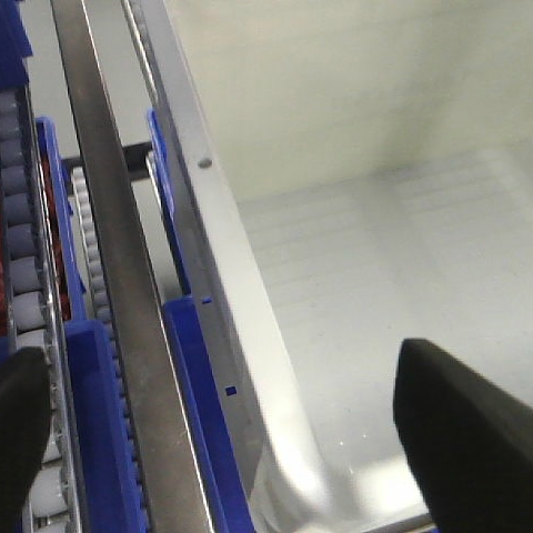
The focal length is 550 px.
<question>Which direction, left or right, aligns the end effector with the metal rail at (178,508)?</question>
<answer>Left for the metal rail at (178,508).</answer>
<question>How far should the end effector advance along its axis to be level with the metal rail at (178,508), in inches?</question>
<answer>Around 6.2 inches forward.</answer>
